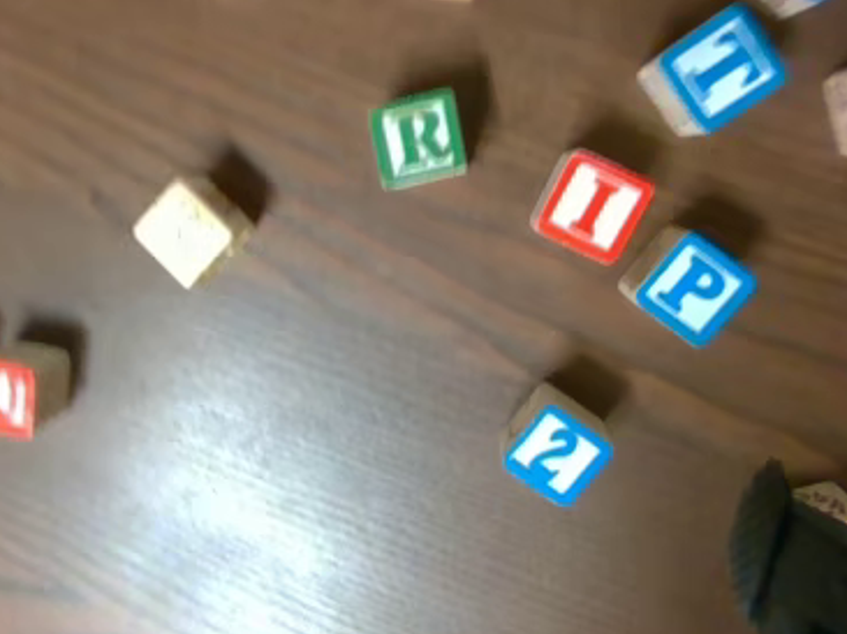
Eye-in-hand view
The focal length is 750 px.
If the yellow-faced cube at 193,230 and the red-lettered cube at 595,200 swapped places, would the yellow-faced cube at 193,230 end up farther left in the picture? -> no
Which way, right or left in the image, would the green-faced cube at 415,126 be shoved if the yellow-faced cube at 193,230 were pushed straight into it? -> right
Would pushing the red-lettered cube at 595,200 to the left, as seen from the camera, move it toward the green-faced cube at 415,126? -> yes
